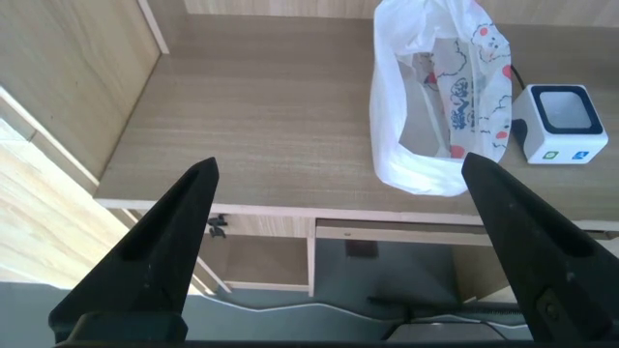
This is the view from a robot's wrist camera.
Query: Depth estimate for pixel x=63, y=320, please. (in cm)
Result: 6.6
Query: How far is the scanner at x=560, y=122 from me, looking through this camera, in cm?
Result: 47.0
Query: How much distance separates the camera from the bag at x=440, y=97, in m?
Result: 0.556
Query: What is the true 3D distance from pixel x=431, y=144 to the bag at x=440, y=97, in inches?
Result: 4.0
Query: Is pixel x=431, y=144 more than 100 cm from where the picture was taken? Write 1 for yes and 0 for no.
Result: 0
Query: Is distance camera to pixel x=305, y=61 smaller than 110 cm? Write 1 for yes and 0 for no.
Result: 1
